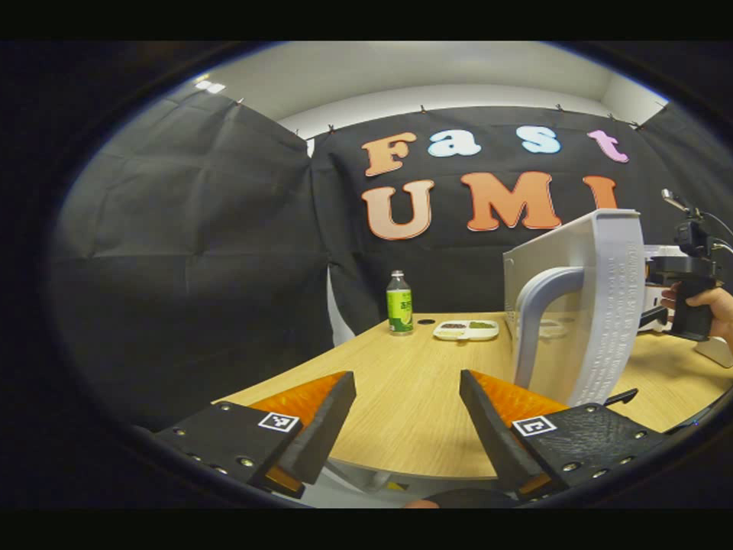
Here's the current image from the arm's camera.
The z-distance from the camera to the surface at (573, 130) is 0.559 meters.
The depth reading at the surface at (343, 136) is 1.079 meters.
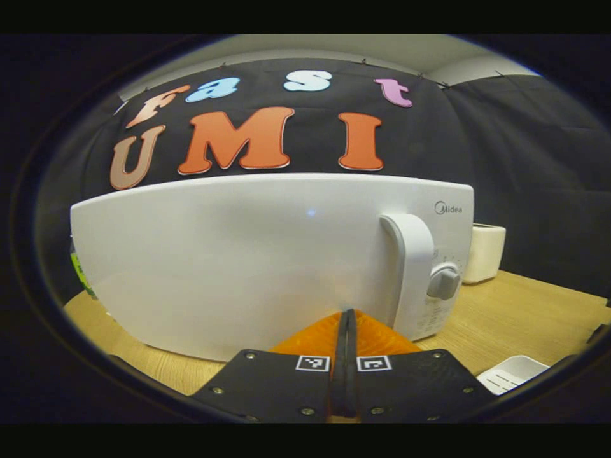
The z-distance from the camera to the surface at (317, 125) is 0.498 meters.
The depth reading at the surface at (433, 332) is 0.155 meters.
